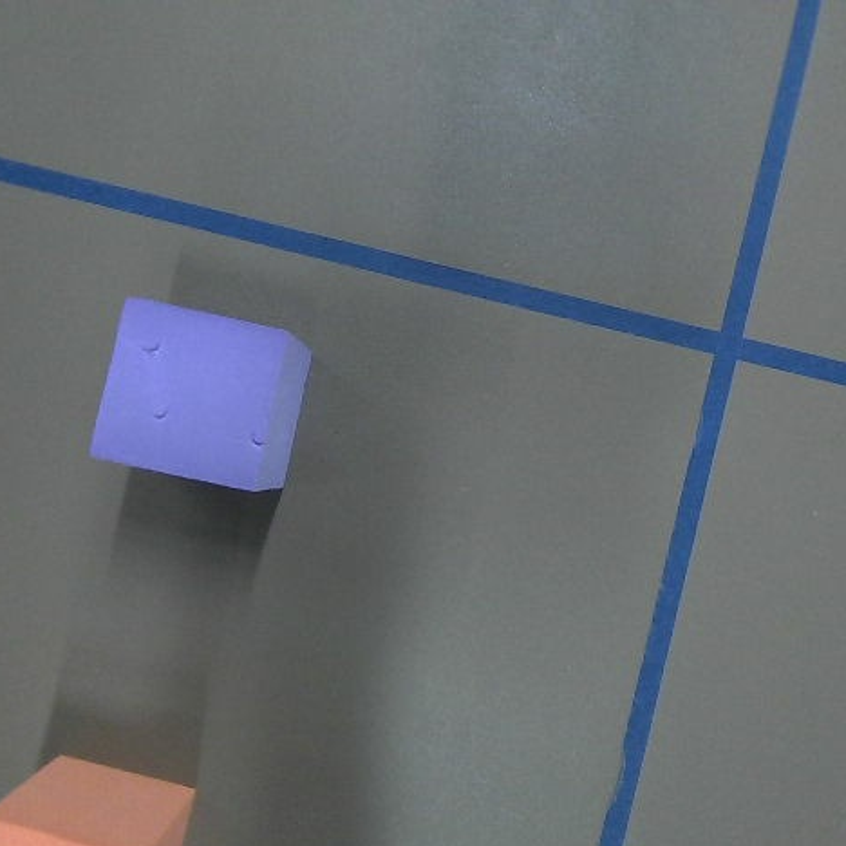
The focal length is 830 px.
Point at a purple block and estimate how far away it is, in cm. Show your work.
Pixel: (203, 387)
Endpoints: (185, 476), (220, 317)
Size in the image = √((220 - 185)² + (476 - 317)²) = 163 px
Real size ≈ 5.9 cm
Depth = focal length × real size / size in the image = 830 × 5.9 / 163 = 30.0 cm
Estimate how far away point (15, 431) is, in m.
0.361
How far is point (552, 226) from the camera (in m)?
0.366
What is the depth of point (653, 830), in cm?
35.8
